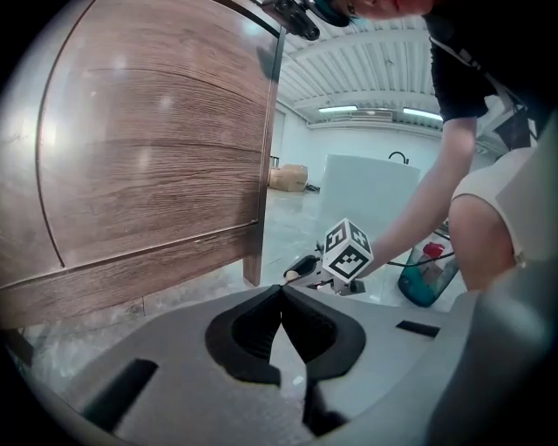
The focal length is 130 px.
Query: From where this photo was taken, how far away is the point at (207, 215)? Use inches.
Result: around 8.4 in
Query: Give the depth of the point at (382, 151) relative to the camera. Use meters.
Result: around 3.234 m
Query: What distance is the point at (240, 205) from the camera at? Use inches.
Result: around 10.1 in
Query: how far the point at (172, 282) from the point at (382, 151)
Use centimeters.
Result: around 515.5 cm
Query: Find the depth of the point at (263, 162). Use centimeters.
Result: around 26.2 cm
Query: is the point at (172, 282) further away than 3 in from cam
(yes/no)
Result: yes
